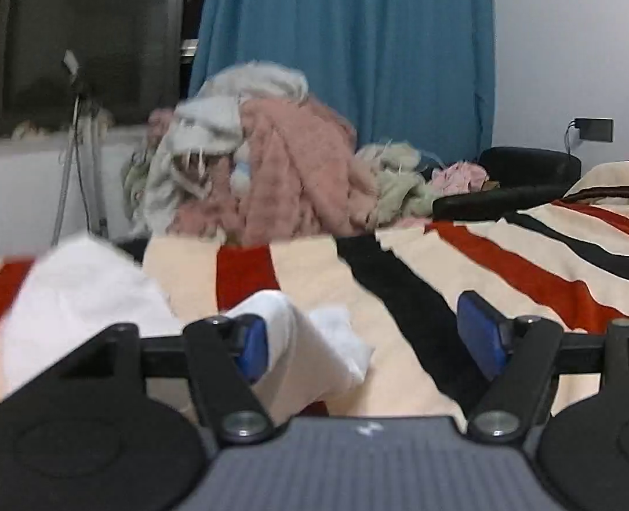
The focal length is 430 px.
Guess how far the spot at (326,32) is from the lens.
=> 65.8in
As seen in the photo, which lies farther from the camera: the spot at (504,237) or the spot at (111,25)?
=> the spot at (111,25)
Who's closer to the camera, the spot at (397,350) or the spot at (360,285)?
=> the spot at (397,350)
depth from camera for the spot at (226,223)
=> 50.1in
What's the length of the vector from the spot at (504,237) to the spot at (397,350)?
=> 17.1in
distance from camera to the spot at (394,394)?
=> 15.7in
